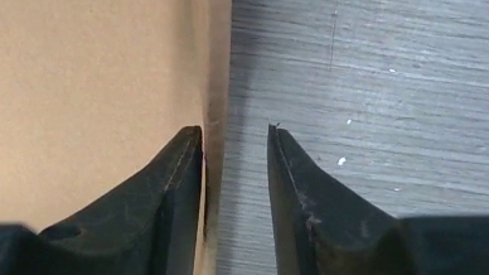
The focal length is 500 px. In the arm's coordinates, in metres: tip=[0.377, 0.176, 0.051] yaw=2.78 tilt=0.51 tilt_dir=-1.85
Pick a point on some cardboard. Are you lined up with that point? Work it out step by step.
Cardboard: pixel (35, 37)
Going straight down, the gripper lands at: (236, 87)
Offset right in the image ≈ -0.073 m
Offset up in the image ≈ 0.020 m
Image right, in the arm's axes = (cos(yaw), sin(yaw)) = (cos(2.78), sin(2.78)) = (-0.935, 0.354)
Image up, in the arm's axes = (-sin(yaw), cos(yaw)) = (-0.354, -0.935)
Move = offset right × image right + offset up × image up = -0.073 × (-0.935, 0.354) + 0.020 × (-0.354, -0.935) = (0.061, -0.045) m
Target = tip + move = (0.377, 0.176) + (0.061, -0.045) = (0.438, 0.131) m
Length of the move = √(0.061² + (-0.045)²) = 0.076 m
Lined up (within 0.02 m)? 0.076 ≥ 0.02, so no
